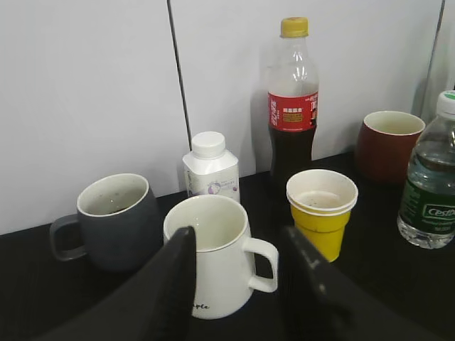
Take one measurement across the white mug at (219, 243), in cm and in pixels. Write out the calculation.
Actual span: about 11.1 cm
Opposite edges: (200, 195), (243, 304)
Span in pixels = sqrt((243 - 200)^2 + (304 - 195)^2) = 117 px
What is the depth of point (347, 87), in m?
0.517
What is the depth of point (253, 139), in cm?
50.6
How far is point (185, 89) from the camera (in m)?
0.442
